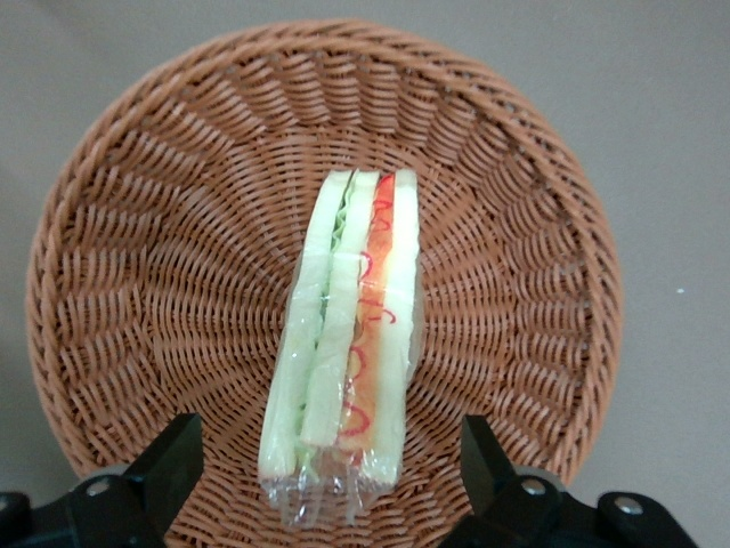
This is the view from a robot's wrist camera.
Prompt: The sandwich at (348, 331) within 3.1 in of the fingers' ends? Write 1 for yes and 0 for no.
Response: 1

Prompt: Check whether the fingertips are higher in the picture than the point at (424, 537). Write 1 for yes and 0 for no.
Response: 1.

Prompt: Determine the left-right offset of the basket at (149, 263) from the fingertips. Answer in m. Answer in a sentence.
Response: The lateral move that lines the hand up with the basket at (149, 263) is 0.115 m left.

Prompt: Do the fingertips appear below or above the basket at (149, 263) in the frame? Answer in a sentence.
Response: In the frame, the fingertips are below the basket at (149, 263).

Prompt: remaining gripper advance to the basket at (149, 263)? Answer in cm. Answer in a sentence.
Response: Counting only the direction the gripper points, the basket at (149, 263) is ahead of the jaw tips by 10.5 cm.

